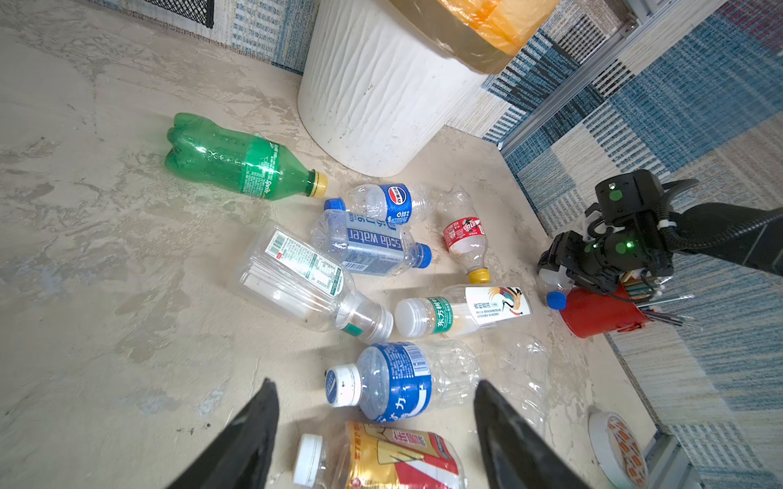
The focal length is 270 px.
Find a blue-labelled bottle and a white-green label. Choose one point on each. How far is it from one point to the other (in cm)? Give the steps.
Blue-labelled bottle: at (373, 245), depth ≈ 30.8 cm
White-green label: at (316, 269), depth ≈ 25.0 cm
Difference across the image ≈ 5.5 cm
Depth difference = 30.8 - 25.0 = 5.8 cm
Straight-line distance = sqrt(difference across the image^2 + depth difference^2) = sqrt(5.5^2 + 5.8^2) = 8.0 cm
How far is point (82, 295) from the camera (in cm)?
20.9
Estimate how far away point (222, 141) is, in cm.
27.1
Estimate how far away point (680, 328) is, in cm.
54.8
